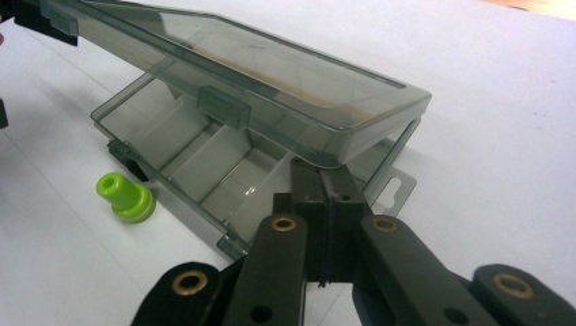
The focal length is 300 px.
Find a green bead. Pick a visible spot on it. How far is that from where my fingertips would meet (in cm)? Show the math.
Where the fingertips would meet: at (310, 179), depth ≈ 11.2 cm
Green bead: at (131, 198), depth ≈ 19.6 cm
Forward = object depth - fingertip depth = 19.6 - 11.2 = 8.4 cm
Right of the fingertips ≈ -11.3 cm
Down from the fingertips ≈ 1.8 cm
Distance = sqrt(forward^2 + right^2 + down^2) = sqrt(8.4^2 + (-11.3)^2 + 1.8^2) = 14.2 cm
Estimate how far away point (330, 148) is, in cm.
9.2
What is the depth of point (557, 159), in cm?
19.8
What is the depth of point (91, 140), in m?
0.262
